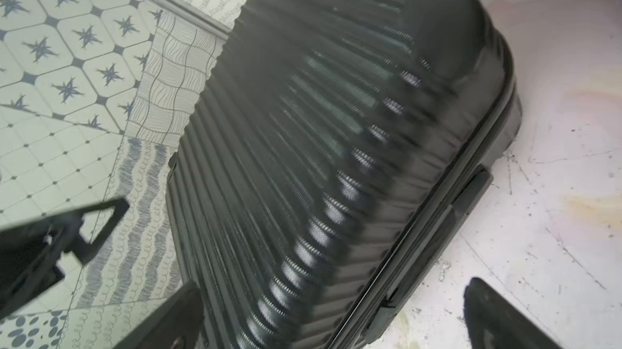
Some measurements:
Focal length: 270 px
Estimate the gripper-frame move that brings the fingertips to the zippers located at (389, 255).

Right: 5.0 centimeters, down: 9.7 centimeters, forward: 10.5 centimeters.

